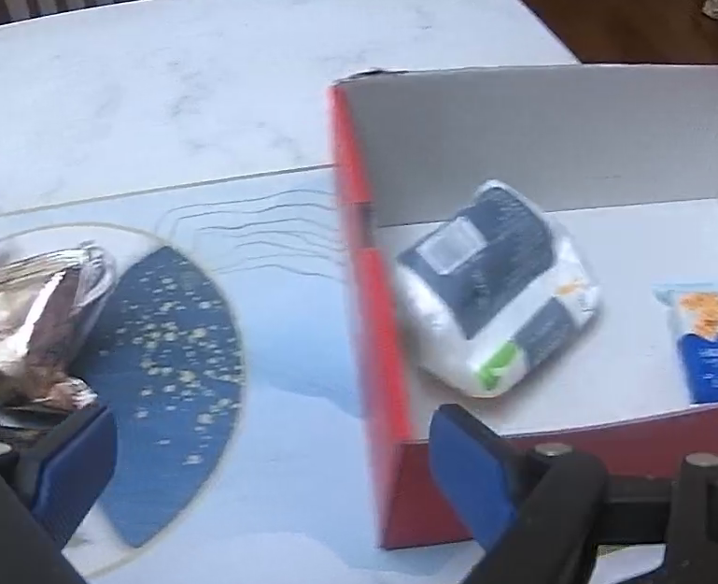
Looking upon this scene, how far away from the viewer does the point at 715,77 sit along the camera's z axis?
11.38 inches

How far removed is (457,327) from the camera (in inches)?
9.91

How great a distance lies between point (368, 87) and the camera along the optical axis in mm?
283

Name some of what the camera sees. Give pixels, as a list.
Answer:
- red box (648, 449)

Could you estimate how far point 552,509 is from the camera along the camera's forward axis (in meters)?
0.08

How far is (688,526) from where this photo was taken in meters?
0.07

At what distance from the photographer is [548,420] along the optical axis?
27.2 centimetres
